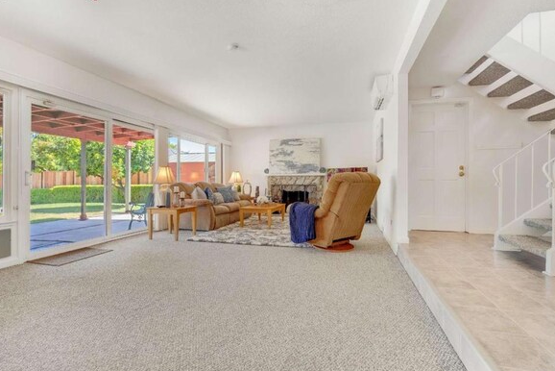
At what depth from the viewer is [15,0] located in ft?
7.84

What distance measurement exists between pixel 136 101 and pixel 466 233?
5781 mm

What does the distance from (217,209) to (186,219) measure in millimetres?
624

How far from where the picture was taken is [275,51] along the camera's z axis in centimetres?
324

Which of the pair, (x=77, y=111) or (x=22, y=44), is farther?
(x=77, y=111)

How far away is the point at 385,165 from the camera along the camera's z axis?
4465mm

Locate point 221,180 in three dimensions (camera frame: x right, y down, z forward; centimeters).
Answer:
(-157, -15, 769)

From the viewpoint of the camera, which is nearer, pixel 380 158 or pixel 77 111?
pixel 77 111

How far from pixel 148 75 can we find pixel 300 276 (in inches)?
140

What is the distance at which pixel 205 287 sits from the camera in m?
2.33

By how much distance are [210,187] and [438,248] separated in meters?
4.34

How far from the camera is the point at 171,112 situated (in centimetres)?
562

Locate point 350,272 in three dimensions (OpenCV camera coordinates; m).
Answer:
(0.73, 0.86, 2.67)

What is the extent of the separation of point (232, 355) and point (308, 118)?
5.95 meters

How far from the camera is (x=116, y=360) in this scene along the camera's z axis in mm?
1382

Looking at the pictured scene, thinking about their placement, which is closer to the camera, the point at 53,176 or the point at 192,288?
the point at 192,288

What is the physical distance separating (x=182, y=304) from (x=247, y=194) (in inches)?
212

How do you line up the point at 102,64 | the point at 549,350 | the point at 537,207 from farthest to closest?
the point at 102,64 > the point at 537,207 > the point at 549,350

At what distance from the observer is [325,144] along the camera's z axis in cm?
724

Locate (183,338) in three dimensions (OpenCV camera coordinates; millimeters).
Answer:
(-531, 872, 1564)

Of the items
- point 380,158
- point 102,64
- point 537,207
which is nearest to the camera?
point 537,207

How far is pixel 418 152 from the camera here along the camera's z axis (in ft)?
14.2

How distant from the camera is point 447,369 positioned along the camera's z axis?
4.18 feet
